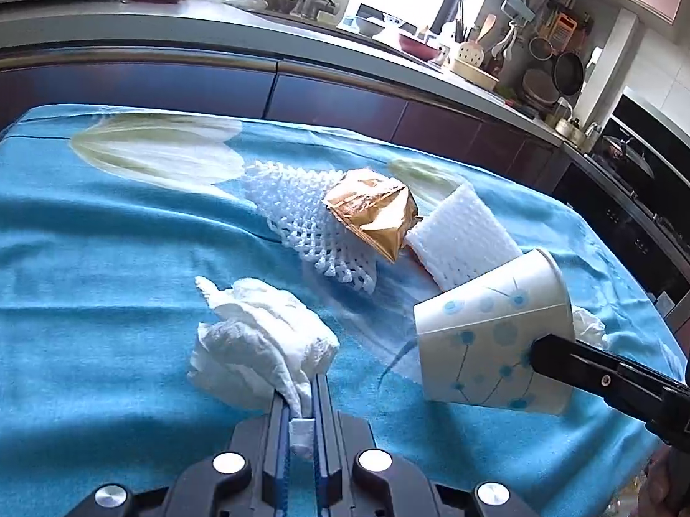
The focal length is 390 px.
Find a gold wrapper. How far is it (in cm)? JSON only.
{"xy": [371, 214], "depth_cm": 25.4}
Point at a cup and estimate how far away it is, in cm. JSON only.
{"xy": [492, 342], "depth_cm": 15.7}
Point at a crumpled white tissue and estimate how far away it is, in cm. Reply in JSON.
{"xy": [259, 345], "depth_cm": 11.5}
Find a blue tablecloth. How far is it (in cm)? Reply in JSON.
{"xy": [44, 292], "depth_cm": 16.6}
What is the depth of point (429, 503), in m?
0.064
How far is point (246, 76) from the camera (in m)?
0.551
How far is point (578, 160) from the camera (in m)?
1.205
